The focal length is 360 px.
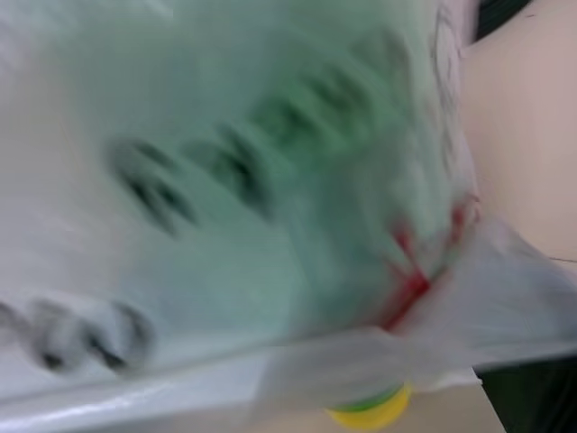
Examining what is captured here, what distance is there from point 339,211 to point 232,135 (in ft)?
0.093

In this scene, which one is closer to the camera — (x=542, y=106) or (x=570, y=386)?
(x=570, y=386)

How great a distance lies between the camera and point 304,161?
0.239 feet

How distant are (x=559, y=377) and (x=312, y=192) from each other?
0.061 m

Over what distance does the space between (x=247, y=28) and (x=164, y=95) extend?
0.023 m

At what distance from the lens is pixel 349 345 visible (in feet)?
0.286

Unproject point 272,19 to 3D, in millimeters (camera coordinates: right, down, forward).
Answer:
(-2, -40, 71)

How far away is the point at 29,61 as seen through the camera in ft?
0.273

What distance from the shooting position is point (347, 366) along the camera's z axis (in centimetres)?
8.7

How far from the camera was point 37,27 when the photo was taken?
0.072m

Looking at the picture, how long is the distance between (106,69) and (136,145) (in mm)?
18

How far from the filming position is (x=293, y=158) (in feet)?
0.237

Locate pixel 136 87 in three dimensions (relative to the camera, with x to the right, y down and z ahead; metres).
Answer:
(-0.034, -0.030, 0.082)

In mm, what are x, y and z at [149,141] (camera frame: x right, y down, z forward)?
(-31, -17, 82)

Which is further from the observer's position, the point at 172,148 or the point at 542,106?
the point at 542,106

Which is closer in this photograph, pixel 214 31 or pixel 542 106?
pixel 214 31

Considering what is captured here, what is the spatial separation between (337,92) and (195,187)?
3.8 cm

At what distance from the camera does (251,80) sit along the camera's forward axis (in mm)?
71

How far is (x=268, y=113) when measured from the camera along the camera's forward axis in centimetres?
7.1

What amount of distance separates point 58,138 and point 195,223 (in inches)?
1.55

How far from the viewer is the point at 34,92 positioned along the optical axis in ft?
0.331
